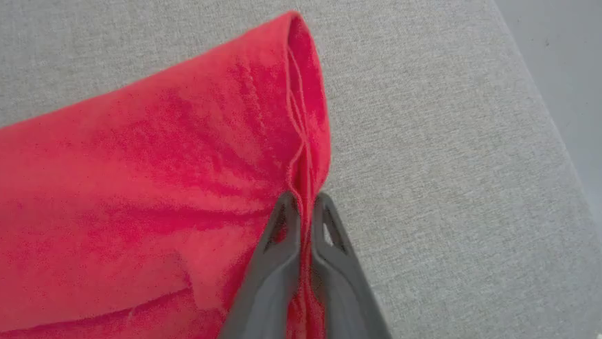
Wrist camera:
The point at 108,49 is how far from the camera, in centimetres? 18.0 cm
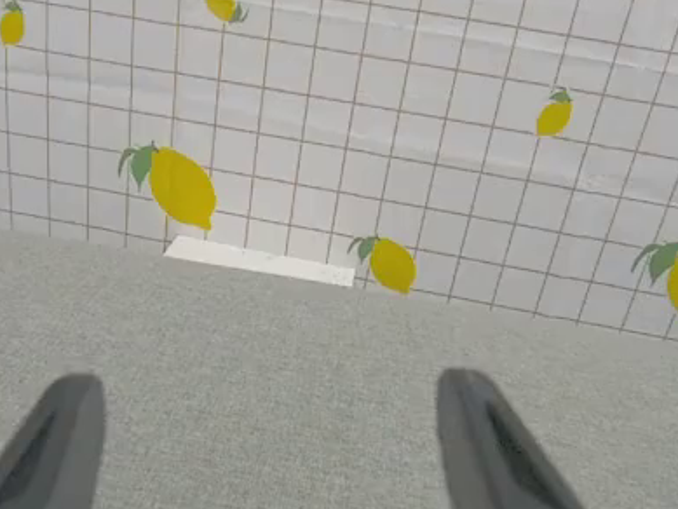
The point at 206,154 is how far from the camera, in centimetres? 96.7 cm
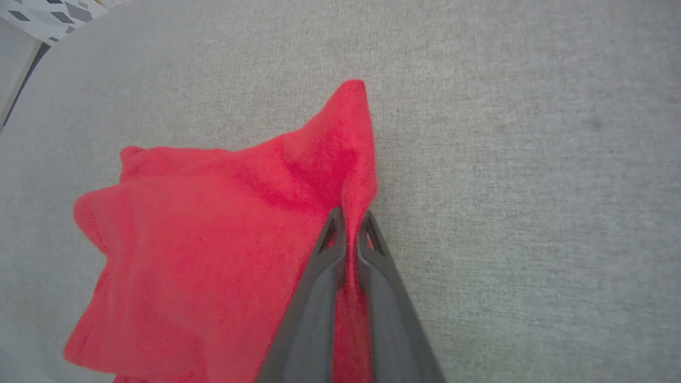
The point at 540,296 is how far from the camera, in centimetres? 10.6 cm
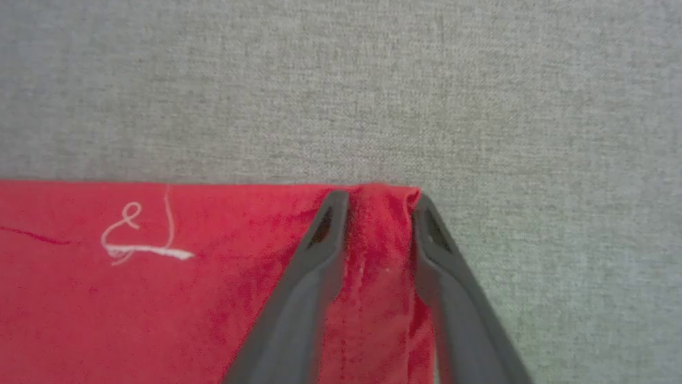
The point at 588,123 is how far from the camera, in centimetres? 9.8 cm
